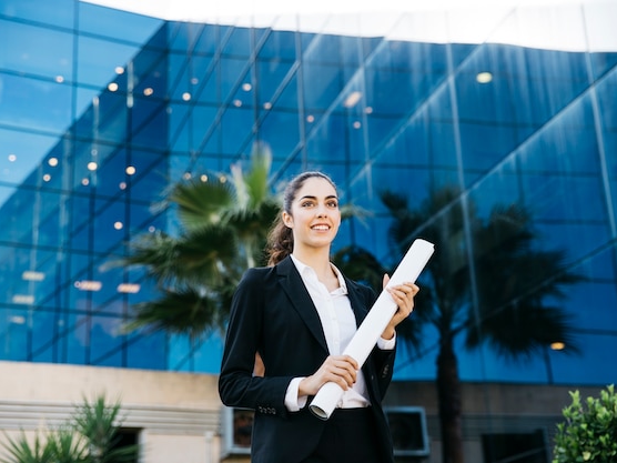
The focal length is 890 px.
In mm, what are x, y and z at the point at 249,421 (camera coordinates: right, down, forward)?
(-891, 2848, 13299)

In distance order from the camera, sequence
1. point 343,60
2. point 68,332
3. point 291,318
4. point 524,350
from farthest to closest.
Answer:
point 68,332 > point 343,60 > point 524,350 > point 291,318

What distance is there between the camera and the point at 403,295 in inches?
80.2

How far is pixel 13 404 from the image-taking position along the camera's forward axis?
41.8 ft

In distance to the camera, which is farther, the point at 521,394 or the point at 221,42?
the point at 221,42

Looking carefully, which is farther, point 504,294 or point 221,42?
point 221,42

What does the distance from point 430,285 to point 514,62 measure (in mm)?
3033

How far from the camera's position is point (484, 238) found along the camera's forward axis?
10.4 m

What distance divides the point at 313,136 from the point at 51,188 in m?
7.40

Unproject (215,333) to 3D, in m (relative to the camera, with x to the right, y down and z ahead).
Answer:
(-1.88, 2.07, 17.99)

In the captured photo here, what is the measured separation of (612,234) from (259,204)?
484cm

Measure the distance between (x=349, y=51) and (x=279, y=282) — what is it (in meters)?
13.3

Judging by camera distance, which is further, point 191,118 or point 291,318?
point 191,118

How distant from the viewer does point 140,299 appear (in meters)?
20.8

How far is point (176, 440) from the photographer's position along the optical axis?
1343 cm

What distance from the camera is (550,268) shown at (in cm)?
908

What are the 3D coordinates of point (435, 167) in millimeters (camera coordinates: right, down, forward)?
(1677, -850, 11691)

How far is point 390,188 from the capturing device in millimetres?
13036

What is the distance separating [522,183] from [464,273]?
4.93 ft

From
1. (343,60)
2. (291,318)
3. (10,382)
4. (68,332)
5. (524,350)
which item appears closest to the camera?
(291,318)

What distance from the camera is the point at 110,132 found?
21.7 meters

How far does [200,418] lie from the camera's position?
1358 cm

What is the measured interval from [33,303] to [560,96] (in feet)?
45.9
